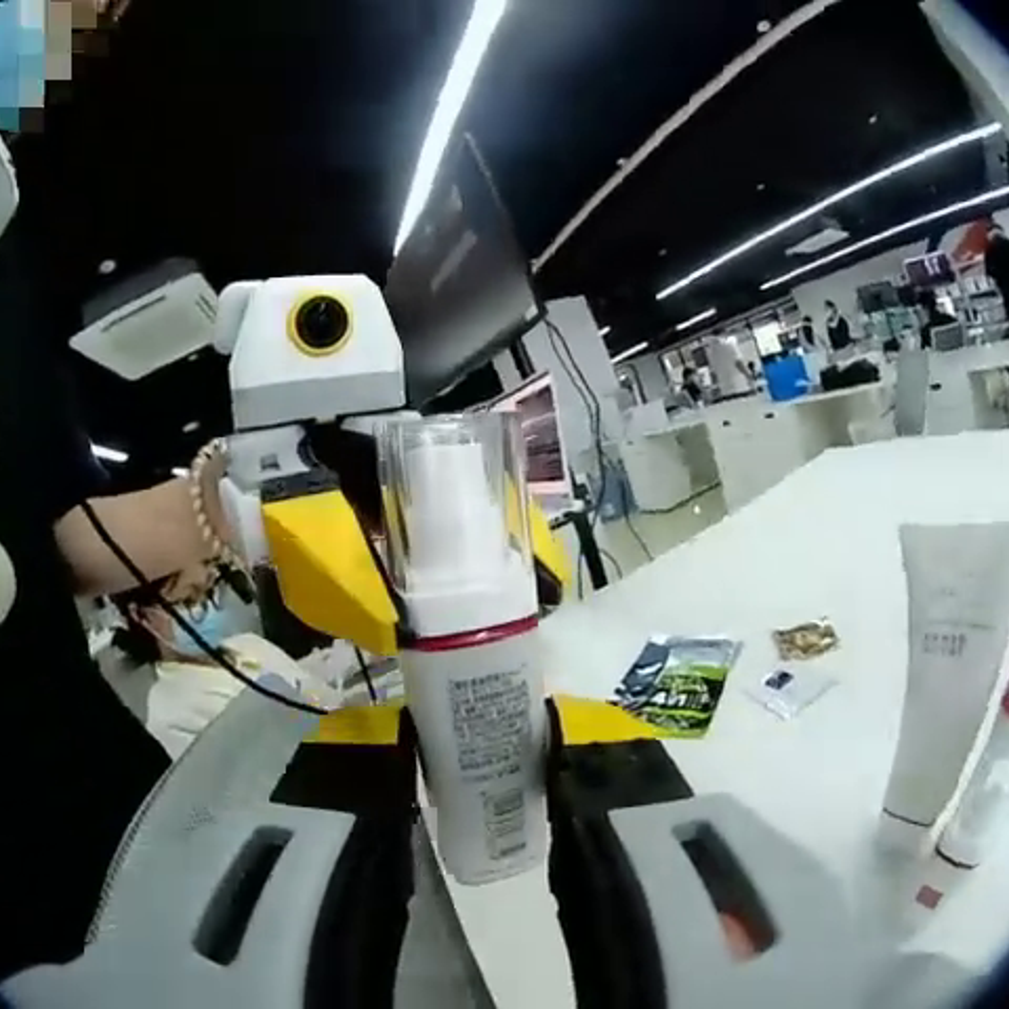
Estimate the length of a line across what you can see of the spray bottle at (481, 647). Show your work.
Actual size ≈ 2.6 cm
Endpoints: (400, 655), (532, 642)
Apparent size = √((532 - 400)² + (655 - 642)²) = 133 px
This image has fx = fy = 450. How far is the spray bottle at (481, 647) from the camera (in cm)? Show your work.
Depth = focal length × actual size / apparent size = 450 × 2.6 / 133 = 8.8 cm
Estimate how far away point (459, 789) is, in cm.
8.2
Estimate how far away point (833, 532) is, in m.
0.509
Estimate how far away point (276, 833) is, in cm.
4.9
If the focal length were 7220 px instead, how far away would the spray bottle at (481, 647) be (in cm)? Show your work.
Depth = focal length × actual size / apparent size = 7220 × 2.6 / 133 = 141.1 cm
